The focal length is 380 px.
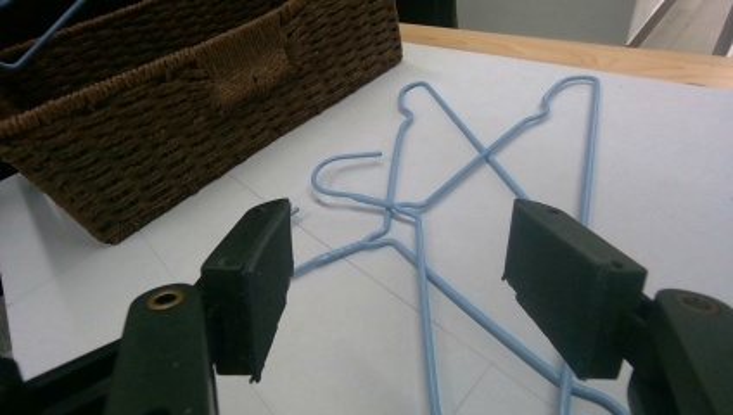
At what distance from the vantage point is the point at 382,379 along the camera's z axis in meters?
0.194

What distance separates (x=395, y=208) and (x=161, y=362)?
231mm

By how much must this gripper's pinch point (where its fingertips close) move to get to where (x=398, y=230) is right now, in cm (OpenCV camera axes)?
(1.4, 1.0, 15.3)

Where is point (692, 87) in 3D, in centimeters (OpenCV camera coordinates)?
(26.9, -9.8, 30.8)

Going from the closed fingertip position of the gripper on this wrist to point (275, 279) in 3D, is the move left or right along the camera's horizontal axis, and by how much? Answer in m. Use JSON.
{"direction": "left", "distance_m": 0.029}

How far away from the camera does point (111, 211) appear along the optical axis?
308 millimetres

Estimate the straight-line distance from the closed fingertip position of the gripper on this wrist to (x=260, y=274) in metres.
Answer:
0.048

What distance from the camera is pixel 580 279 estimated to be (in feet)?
0.240

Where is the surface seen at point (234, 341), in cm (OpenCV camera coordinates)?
(-2.6, 2.6, 7.3)

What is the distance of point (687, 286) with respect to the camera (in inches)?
7.66

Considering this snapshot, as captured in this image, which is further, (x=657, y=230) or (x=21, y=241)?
(x=21, y=241)

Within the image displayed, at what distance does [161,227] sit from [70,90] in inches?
10.90

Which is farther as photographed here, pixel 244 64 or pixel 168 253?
pixel 244 64

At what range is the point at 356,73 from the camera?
0.419m

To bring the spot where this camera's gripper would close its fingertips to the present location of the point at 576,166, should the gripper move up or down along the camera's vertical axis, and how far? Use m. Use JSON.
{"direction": "up", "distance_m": 0.036}

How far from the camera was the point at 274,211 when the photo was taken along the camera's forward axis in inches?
3.72

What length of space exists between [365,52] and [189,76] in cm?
19.3

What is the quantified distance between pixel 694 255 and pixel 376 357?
0.184 m

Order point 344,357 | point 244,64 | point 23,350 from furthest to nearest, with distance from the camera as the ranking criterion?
point 244,64
point 23,350
point 344,357

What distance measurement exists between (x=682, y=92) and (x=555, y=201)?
0.168 meters

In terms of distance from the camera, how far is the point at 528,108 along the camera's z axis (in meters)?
0.337

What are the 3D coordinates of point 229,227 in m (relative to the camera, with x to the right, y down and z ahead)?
(-0.111, 0.017, 0.306)

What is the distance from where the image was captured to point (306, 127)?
39.5 centimetres

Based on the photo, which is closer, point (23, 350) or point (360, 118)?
point (23, 350)

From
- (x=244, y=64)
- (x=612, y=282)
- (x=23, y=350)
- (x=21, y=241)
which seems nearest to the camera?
(x=612, y=282)

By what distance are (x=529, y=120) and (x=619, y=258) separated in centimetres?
27.8

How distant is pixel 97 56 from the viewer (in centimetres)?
45.9
